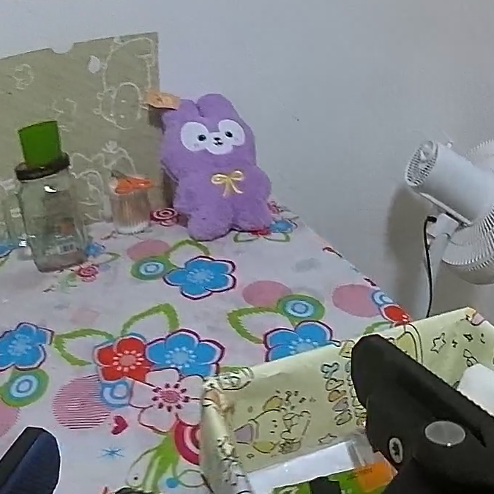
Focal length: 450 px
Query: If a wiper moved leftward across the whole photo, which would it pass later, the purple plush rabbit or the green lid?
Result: the green lid
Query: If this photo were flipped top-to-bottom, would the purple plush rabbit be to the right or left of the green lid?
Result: right
